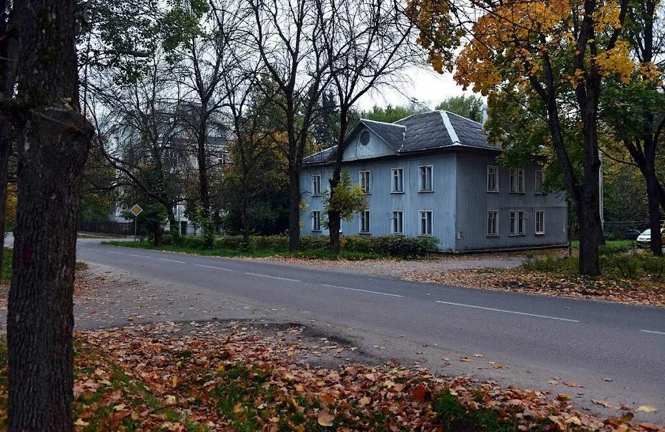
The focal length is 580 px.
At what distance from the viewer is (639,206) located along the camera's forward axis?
5328cm

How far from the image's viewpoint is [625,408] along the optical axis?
5504 millimetres

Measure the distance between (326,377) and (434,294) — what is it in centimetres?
785

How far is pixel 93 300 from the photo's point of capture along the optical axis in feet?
44.8

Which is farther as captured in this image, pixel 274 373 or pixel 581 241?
pixel 581 241

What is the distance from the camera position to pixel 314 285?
15.9m

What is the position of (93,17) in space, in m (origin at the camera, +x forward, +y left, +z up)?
(11.40, 4.72, 3.93)

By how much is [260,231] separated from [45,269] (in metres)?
43.6

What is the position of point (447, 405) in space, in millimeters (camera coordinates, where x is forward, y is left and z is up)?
(5547, -1109, -1818)

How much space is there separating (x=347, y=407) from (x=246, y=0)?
75.8ft

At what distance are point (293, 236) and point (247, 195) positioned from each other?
8999 mm

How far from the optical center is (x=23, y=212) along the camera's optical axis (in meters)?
3.97

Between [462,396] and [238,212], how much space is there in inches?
1656

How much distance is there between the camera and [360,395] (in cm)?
608

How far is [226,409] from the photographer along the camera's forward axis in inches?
240

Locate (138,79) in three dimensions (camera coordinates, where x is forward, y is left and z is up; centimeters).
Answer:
(1295, 435, 306)

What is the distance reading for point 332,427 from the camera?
5543 mm

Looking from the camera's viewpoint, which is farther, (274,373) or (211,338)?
(211,338)

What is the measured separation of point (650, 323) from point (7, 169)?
36.6 feet

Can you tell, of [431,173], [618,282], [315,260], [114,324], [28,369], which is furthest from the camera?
[431,173]

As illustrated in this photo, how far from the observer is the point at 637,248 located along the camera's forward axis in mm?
34719

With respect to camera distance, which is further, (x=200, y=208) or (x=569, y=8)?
(x=200, y=208)

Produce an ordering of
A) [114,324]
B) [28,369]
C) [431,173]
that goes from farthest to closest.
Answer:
[431,173], [114,324], [28,369]
